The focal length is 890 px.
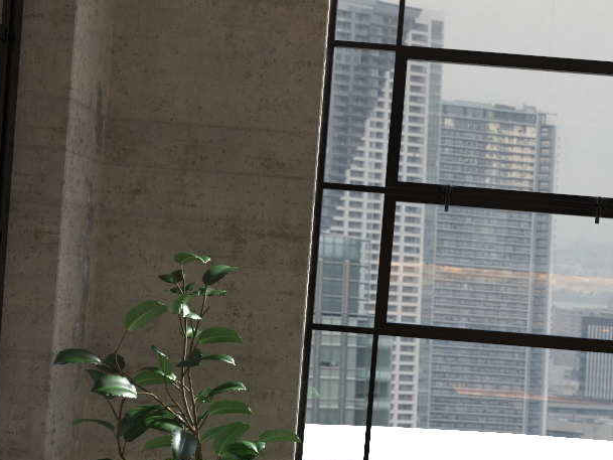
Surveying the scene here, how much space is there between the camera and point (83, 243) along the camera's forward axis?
378cm

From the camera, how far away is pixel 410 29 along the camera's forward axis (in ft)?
13.0

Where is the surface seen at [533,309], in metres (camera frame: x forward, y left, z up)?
(3.87, -1.00, -0.35)

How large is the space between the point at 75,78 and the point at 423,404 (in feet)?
6.49

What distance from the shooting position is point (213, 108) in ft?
13.0

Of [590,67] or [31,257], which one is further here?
[590,67]

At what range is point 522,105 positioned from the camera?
3.91m

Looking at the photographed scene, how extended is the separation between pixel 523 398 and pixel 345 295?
35.9 inches

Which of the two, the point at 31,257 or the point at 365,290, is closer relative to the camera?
the point at 31,257

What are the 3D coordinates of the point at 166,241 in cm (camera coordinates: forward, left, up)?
(394, 61, -5)

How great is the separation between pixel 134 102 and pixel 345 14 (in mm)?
998

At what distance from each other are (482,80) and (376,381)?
55.6 inches

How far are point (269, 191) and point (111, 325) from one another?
90cm

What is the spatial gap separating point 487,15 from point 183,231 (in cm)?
163

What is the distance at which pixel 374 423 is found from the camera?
3.91 m

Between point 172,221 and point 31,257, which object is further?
point 172,221

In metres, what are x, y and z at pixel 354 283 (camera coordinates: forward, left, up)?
(3.94, -0.21, -0.24)

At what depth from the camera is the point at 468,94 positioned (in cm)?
394

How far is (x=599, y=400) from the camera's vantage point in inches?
151

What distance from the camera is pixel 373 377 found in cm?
391

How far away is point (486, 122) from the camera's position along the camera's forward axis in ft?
12.9
